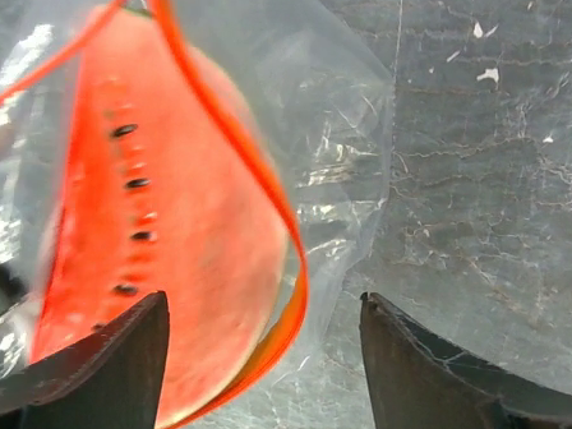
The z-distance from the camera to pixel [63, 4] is 39.6 centimeters.
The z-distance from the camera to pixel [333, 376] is 31.3 centimeters.
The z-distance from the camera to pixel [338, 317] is 31.1 centimeters.
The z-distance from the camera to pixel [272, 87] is 32.5 centimeters.
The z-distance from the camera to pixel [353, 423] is 30.8 centimeters.
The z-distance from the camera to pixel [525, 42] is 26.8 centimeters.
